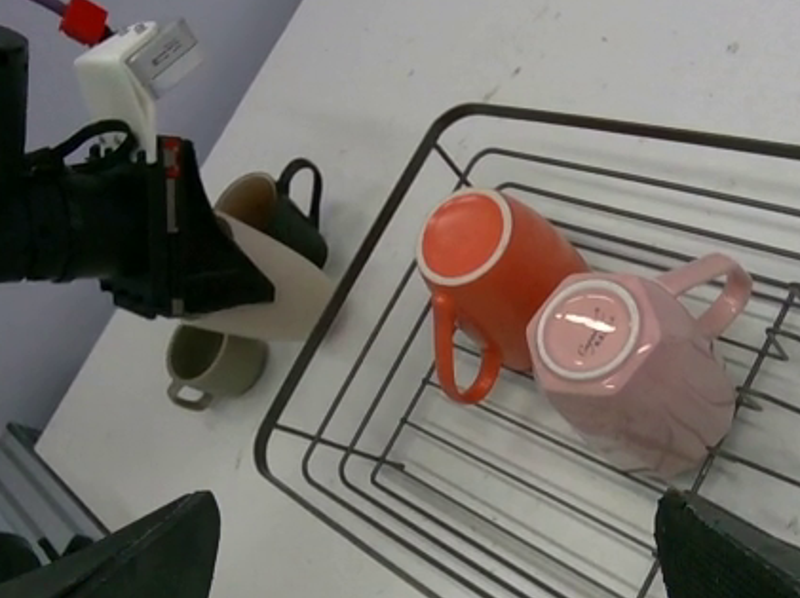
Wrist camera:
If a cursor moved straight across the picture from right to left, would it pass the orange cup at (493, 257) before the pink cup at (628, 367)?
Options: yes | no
no
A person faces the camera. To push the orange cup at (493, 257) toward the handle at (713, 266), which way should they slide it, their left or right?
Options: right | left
left
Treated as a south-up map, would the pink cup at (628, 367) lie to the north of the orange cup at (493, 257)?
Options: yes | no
yes
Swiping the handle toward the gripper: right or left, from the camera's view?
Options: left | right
left
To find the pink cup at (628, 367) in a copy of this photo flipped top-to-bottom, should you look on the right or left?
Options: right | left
right
